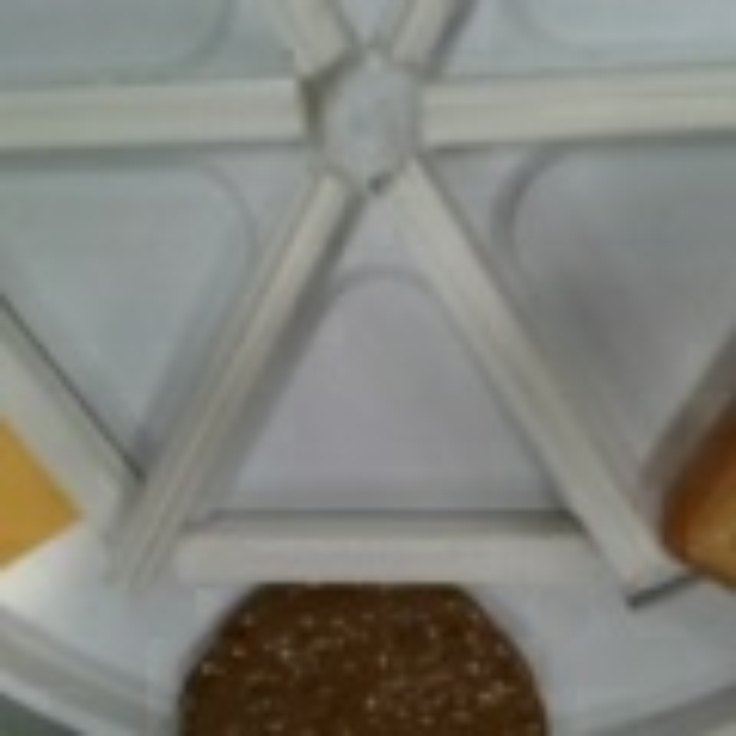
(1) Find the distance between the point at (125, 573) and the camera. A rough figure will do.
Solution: 7 inches
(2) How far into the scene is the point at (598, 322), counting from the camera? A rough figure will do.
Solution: 6 inches
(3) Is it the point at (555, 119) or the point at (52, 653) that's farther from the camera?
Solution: the point at (52, 653)
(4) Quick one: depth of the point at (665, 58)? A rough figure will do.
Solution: 6 inches
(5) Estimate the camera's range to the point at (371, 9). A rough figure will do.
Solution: 5 inches
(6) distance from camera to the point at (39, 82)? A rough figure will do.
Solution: 6 inches
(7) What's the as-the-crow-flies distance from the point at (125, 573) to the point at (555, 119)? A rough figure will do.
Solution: 4 inches
